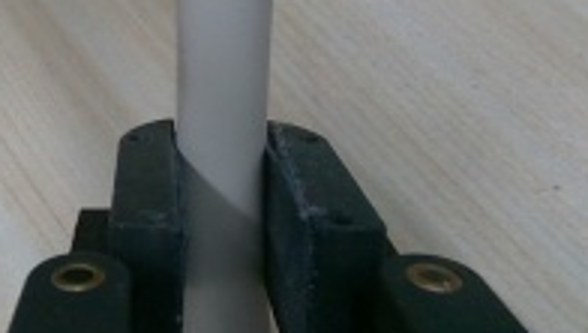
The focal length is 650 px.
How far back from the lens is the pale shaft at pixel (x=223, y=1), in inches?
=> 3.1
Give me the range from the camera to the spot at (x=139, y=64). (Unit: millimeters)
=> 146
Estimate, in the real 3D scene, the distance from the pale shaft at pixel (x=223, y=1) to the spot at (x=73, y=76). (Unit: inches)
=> 3.1
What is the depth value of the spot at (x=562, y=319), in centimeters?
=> 13.5
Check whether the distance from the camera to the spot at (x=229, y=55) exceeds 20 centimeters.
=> No.
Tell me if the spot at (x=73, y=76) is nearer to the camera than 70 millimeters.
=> No.
